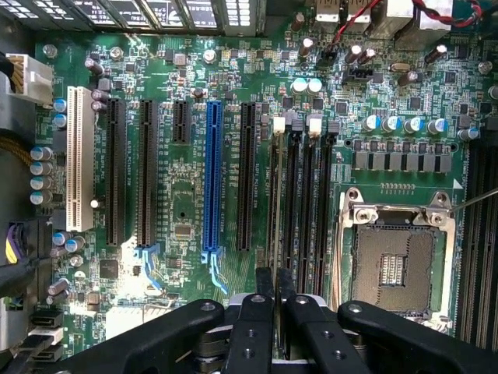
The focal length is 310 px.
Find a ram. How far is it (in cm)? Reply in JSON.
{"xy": [275, 205], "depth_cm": 19.1}
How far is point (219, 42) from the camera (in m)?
0.189
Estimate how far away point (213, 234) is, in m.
0.185
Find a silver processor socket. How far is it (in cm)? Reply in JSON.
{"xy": [393, 261], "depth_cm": 19.4}
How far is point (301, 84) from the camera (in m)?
0.182
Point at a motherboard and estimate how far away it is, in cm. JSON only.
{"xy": [187, 211], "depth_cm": 19.5}
